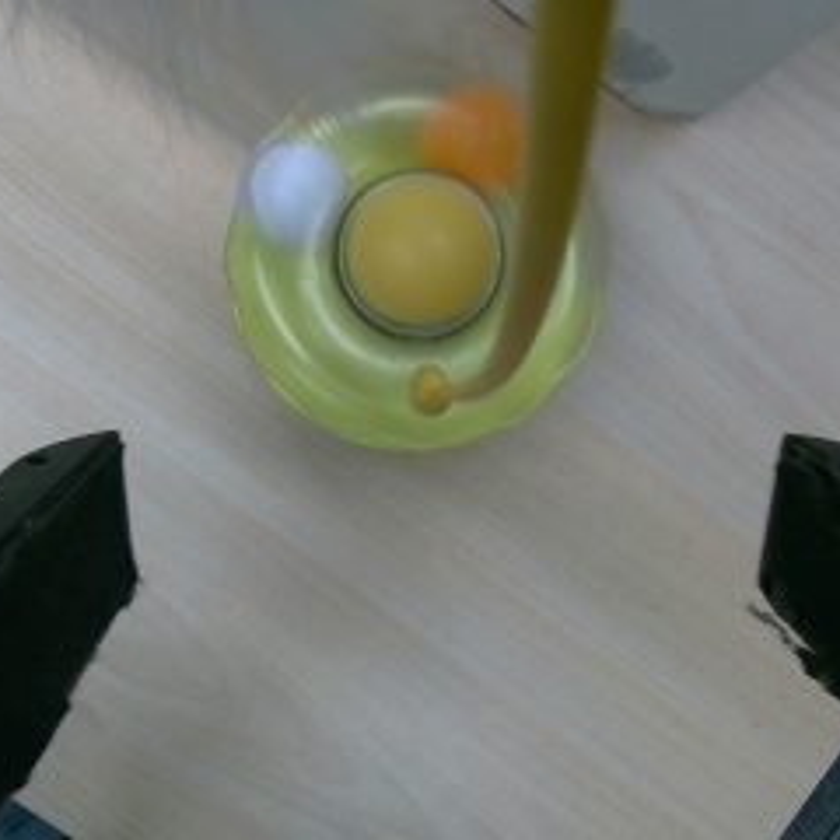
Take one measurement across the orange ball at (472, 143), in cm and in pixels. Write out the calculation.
Physical size: about 2.3 cm
Endpoints: (472, 85), (472, 187)
Size in pixels = 187 - 85 = 102 px
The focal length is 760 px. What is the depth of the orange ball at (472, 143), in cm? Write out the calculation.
Depth = focal length * physical size / size in pixels = 760 * 2.3 / 102 = 17.1 cm
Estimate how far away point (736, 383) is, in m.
0.228
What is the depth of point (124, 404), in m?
0.218
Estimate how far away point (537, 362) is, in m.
0.181
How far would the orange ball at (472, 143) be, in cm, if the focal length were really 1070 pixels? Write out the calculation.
Depth = focal length * physical size / size in pixels = 1070 * 2.3 / 102 = 24.1 cm
